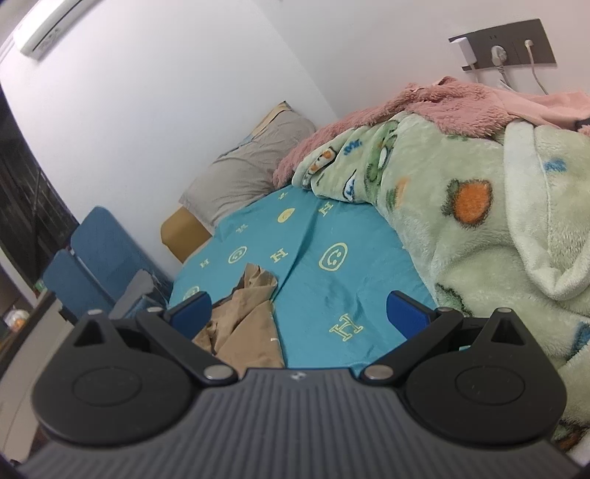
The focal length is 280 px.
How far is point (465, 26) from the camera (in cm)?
36.8
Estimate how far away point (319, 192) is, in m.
0.762
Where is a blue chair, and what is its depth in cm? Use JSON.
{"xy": [96, 265], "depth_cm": 125.8}
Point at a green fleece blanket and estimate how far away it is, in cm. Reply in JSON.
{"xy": [479, 228], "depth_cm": 21.0}
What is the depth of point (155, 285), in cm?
121.7
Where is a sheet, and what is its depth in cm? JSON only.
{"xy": [332, 291], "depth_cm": 48.6}
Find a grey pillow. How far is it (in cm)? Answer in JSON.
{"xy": [251, 170], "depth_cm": 114.9}
